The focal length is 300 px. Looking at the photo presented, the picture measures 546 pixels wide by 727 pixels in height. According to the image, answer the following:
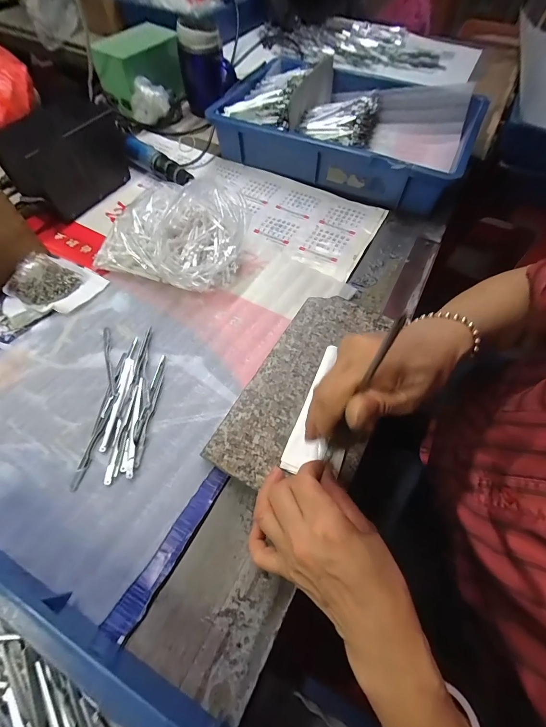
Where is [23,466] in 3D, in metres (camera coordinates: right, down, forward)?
(-0.257, 0.106, 0.310)

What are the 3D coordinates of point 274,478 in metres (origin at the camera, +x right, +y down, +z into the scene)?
(0.001, 0.096, 0.254)

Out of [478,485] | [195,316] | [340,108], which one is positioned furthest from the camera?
[340,108]

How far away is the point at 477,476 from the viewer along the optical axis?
0.309 metres

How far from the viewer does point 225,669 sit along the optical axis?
23.6cm

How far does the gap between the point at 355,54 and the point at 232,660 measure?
1.327 m

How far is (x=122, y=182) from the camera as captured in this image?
21.37 inches

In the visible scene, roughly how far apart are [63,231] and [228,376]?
0.393 m

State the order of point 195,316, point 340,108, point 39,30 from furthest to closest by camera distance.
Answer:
point 39,30
point 340,108
point 195,316

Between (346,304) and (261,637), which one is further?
(346,304)

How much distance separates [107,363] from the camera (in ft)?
1.189

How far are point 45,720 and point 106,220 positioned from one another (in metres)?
0.576

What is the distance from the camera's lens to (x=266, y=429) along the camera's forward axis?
29.7cm

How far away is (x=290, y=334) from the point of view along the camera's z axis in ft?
1.154

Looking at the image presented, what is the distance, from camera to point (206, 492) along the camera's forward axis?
0.970ft

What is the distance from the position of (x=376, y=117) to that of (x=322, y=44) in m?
0.493

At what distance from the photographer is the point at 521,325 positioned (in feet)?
1.014

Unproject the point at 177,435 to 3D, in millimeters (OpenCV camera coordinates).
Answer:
(-102, 77, 323)

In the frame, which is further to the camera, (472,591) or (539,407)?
(472,591)

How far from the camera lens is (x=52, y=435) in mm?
325

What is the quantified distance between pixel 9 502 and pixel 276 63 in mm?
899

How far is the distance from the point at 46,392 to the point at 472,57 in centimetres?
131.0

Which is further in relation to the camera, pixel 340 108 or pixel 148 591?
pixel 340 108
